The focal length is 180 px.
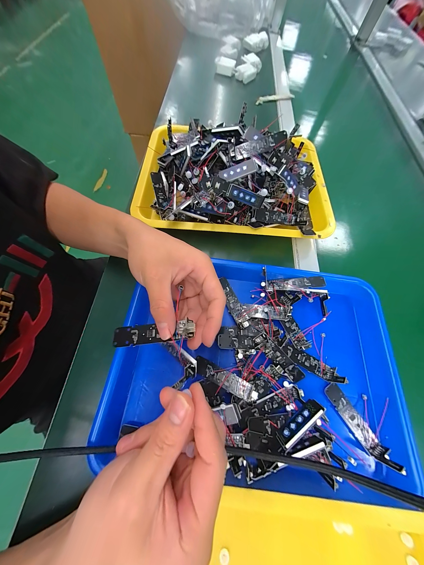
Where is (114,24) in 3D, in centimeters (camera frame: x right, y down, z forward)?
(-36.3, -96.0, 67.3)

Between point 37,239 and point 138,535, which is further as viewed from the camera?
point 37,239

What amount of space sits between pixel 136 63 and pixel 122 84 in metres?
0.117

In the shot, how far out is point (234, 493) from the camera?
0.165 meters

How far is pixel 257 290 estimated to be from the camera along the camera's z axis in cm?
26.8

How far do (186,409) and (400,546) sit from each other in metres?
0.274

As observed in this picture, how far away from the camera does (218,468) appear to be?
0.347 ft

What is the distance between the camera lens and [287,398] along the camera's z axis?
0.209 metres

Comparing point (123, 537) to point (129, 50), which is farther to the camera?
point (129, 50)

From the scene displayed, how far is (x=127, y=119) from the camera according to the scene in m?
0.951

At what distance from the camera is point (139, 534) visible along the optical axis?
0.094m

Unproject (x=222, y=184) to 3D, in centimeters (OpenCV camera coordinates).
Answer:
(1.4, -13.6, 25.0)

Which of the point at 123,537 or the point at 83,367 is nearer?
the point at 123,537

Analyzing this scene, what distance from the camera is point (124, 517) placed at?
0.317 feet

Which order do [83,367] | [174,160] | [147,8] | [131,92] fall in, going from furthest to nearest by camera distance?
[131,92] → [147,8] → [174,160] → [83,367]

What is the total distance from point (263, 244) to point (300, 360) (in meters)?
0.193

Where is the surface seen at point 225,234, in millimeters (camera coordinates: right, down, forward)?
(25, -84, 320)

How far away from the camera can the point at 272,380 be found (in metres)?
0.216

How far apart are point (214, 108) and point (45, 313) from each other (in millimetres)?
880

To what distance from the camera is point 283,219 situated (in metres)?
0.298

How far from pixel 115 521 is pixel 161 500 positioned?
2.4 centimetres

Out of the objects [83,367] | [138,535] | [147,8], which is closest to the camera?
[138,535]

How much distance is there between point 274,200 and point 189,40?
0.812 m
